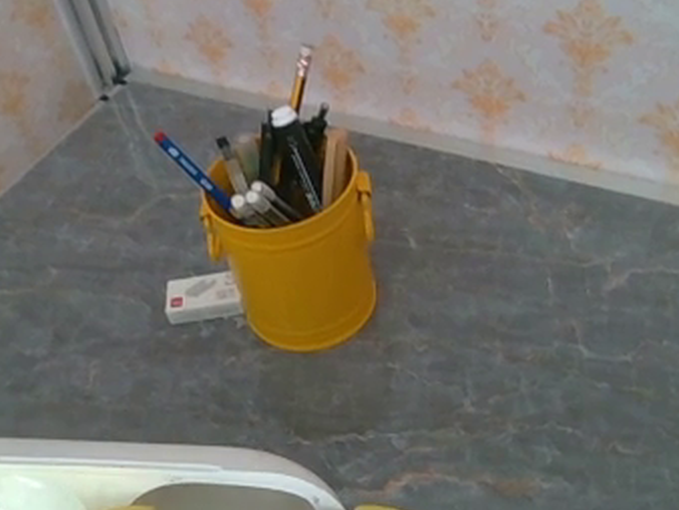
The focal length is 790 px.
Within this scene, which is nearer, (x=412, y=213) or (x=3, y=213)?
(x=412, y=213)

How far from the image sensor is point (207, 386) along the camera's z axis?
0.516 metres

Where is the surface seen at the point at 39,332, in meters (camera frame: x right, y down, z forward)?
(-0.226, 0.058, 0.570)

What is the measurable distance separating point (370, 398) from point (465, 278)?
0.378 feet

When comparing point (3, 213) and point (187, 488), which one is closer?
point (187, 488)

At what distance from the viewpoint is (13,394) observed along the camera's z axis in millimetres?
531

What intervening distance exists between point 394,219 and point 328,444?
0.640ft

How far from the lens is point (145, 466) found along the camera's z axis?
9.5 centimetres

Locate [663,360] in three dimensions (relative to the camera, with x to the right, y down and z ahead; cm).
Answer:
(19.0, 6.2, 48.6)

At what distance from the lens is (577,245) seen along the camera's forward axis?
1.829 ft

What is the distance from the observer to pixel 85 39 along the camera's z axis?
0.808 metres

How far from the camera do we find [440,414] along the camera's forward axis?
47.9cm

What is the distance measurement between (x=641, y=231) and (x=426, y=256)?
0.476 feet

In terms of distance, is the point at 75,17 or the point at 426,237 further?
the point at 75,17

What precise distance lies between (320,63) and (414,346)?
12.06 inches

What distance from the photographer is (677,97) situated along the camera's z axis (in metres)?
0.561

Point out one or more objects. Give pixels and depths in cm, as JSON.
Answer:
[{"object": "pen cup", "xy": [298, 268], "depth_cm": 46.8}, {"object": "bare table", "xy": [569, 298], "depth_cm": 52.7}]

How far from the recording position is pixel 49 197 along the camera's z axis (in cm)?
68.1
